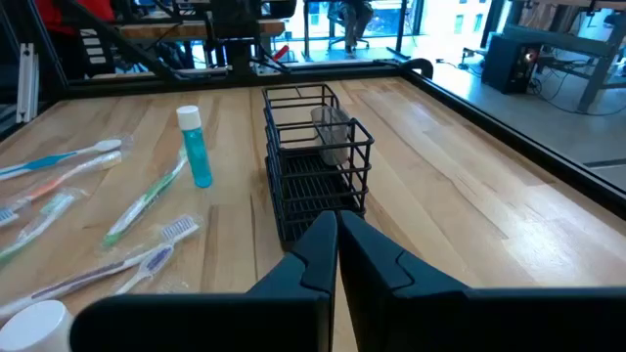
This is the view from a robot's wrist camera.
sideways offset of the blue toothbrush located at 105,146 from fingertips - left 295 mm
gap fingertips the white cap located at 35,331 - 131 mm
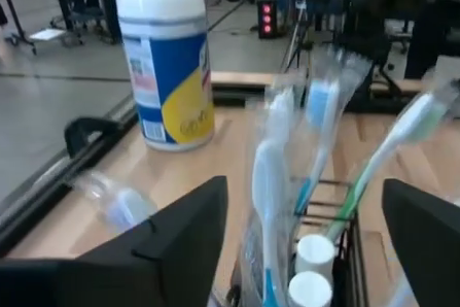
sideways offset of the toothbrush located at 269,171 from fingertips - left 13 mm
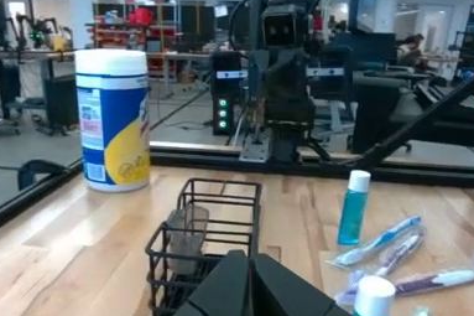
sideways offset of the white cap located at 375,294 from fingertips - right 96 mm
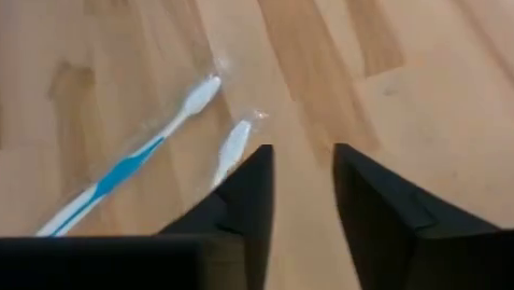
sideways offset of the toothbrush located at 200,96 from fingertips - left 63 mm
